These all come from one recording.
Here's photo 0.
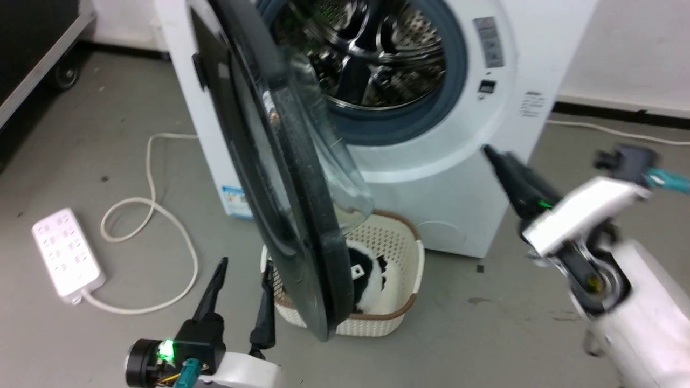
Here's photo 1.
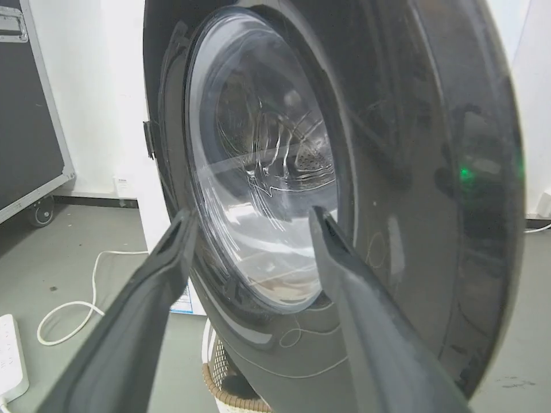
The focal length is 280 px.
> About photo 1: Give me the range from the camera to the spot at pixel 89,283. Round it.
0.79m
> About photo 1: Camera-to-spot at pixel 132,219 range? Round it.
1.11m
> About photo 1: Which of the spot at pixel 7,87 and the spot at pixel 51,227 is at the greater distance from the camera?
The spot at pixel 51,227
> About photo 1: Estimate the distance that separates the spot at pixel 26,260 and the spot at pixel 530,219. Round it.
1.81m
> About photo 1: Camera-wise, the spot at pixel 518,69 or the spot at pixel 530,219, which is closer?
The spot at pixel 518,69
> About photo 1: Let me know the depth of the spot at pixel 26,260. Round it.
0.88m
